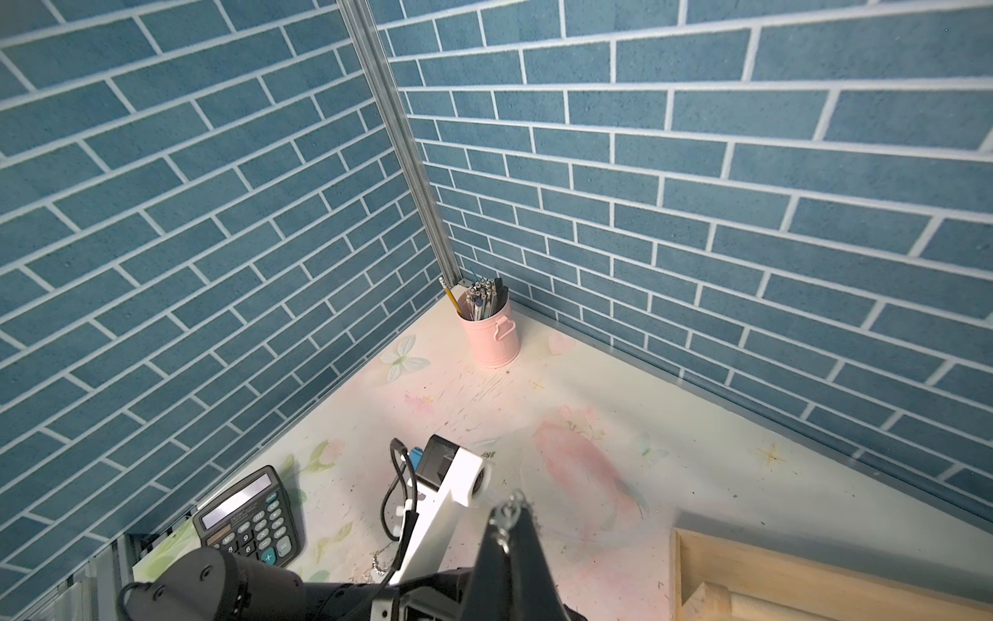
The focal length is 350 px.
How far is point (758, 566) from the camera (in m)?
0.369
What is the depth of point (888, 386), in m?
0.368
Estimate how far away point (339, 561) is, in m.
0.474
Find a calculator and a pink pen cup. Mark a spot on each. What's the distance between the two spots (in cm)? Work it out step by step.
Calculator: pixel (243, 522), depth: about 51.5 cm
Pink pen cup: pixel (491, 335), depth: about 58.8 cm
Difference in the image plane: about 44.8 cm
Depth difference = 58.8 - 51.5 = 7.3 cm
Straight-line distance = sqrt(difference in the image plane^2 + depth difference^2) = sqrt(44.8^2 + 7.3^2) = 45.4 cm
